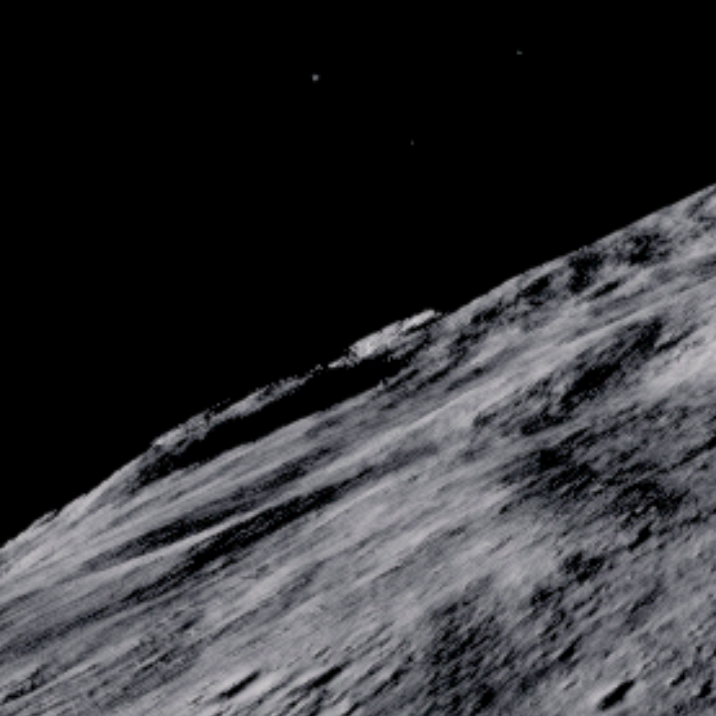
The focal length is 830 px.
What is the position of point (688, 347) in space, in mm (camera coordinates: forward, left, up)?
(45922, -17066, 759)

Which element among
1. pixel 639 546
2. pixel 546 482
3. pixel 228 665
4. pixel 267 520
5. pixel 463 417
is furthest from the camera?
pixel 463 417

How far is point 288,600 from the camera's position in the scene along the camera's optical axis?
2742cm

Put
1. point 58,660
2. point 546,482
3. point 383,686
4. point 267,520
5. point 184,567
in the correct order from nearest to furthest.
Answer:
point 383,686 < point 546,482 < point 58,660 < point 184,567 < point 267,520

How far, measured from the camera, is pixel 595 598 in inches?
680

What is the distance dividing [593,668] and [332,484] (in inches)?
1522

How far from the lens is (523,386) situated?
57.2m

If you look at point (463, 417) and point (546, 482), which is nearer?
point (546, 482)

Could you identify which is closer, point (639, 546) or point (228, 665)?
point (639, 546)

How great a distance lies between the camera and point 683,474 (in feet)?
77.9

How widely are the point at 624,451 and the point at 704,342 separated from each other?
18619mm

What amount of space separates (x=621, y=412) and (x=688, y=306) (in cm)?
2240

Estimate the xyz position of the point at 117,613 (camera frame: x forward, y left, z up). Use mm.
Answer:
(38703, 11355, -11730)

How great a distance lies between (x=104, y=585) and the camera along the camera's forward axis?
47.1 m

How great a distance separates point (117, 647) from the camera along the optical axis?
103 ft

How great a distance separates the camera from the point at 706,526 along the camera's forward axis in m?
19.0

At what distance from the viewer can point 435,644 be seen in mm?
18333

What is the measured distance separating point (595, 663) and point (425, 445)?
38.8 meters

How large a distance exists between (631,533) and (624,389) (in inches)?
998

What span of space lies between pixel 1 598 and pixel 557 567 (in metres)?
63.2

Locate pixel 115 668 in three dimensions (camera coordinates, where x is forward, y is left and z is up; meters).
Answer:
(28.49, 8.40, -10.40)

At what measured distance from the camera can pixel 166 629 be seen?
31073mm

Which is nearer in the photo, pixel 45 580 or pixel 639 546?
pixel 639 546
